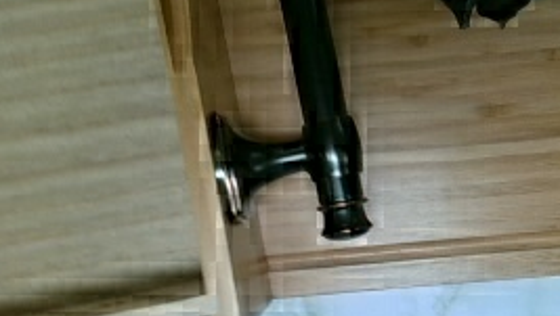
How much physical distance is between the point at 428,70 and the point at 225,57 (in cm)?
11.3

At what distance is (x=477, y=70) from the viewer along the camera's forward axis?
1.153 feet

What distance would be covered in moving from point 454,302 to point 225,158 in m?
0.168

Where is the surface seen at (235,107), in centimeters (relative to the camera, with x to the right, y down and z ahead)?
(-2.4, -2.8, 36.5)

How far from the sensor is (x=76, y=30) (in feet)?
1.261

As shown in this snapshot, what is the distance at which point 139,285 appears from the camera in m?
0.366

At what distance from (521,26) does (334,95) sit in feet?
0.412

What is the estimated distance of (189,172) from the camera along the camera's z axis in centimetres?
28.1

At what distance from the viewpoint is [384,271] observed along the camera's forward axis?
356mm

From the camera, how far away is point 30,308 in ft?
1.235

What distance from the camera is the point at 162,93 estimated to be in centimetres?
37.6

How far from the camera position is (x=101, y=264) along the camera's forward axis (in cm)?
37.2

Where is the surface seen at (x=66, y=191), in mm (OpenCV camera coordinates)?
(-118, 18, 379)

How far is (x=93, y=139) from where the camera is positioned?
379mm

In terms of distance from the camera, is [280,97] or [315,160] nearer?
[315,160]

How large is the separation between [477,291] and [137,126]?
0.215 metres

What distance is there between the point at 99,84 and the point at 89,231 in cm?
8.3

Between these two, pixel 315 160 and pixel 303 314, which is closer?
pixel 315 160

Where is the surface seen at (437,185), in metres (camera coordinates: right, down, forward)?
(0.087, 0.015, 0.353)

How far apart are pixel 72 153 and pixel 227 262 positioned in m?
0.147
